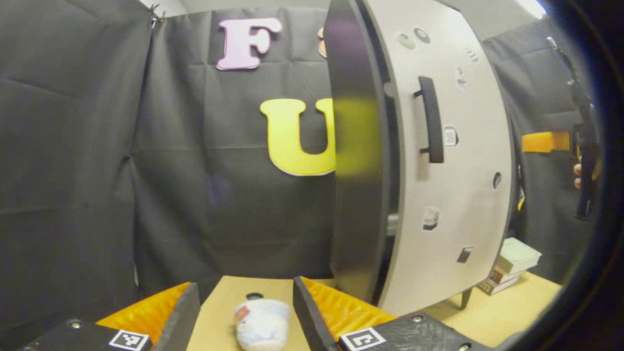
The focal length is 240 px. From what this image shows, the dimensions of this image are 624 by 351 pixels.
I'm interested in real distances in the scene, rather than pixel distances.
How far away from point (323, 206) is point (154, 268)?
30.25 inches

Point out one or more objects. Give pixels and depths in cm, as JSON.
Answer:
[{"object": "handle", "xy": [432, 119], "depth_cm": 32.9}]

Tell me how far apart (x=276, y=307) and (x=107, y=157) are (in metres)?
0.777

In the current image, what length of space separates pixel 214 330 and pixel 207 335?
1.16 inches

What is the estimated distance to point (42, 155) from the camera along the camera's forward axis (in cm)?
32.5

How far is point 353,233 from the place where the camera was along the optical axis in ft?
1.801

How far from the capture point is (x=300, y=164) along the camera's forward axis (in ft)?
2.807

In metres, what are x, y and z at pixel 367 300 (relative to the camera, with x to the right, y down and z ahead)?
(0.128, 0.276, 0.409)

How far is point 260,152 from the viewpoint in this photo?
85.1 centimetres

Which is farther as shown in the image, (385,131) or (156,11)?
(156,11)

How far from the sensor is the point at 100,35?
0.471 m

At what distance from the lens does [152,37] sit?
79.3cm

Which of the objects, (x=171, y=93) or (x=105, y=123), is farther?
(x=171, y=93)

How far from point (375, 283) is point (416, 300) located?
11.4cm

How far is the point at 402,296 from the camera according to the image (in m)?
0.384

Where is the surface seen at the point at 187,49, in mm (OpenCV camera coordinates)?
(-523, -659, 827)

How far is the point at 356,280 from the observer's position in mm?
480

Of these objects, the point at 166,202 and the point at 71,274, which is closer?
the point at 71,274
